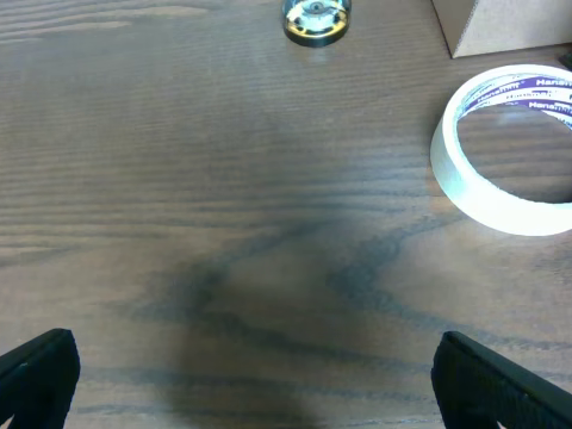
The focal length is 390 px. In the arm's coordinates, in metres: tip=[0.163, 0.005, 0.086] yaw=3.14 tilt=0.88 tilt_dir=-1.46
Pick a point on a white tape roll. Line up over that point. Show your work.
White tape roll: at (543, 88)
Where the gripper would land: (277, 369)
Error right in the image ≈ 0.149 m
Error up in the image ≈ 0.140 m
Image right, in the arm's axes = (cos(yaw), sin(yaw)) = (cos(3.14), sin(3.14)) = (-1.000, 0.002)
Image up, in the arm's axes = (-sin(yaw), cos(yaw)) = (-0.002, -1.000)
Move = error right × image right + error up × image up = 0.149 × (-1.000, 0.002) + 0.140 × (-0.002, -1.000) = (-0.149, -0.140) m
New position = tip + move = (0.163, 0.005) + (-0.149, -0.140) = (0.014, -0.135) m
Length of the move = √((-0.149)² + (-0.140)²) = 0.204 m
Lined up before the move (within 0.02 m)? 0.204 ≥ 0.02, so no
